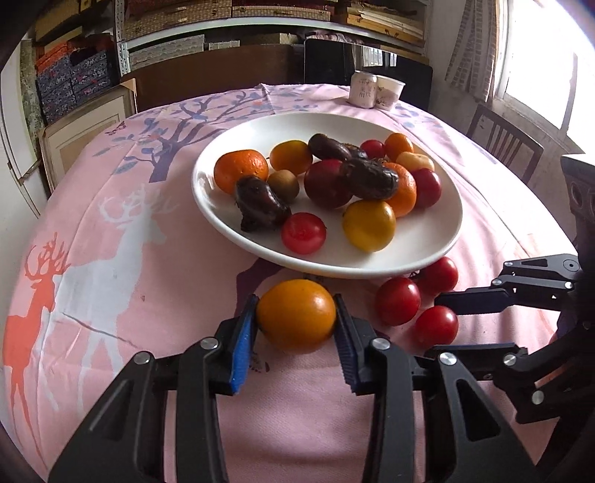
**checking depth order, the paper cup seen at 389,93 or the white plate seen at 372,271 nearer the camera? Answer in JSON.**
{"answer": "white plate"}

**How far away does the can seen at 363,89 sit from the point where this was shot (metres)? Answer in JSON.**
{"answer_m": 0.421}

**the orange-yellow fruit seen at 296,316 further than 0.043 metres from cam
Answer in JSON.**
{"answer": true}

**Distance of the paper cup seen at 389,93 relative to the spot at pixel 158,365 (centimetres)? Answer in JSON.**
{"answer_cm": 61.1}

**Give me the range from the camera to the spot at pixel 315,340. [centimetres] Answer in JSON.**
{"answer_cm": 9.5}

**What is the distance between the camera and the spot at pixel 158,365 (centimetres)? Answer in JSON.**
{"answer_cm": 6.7}

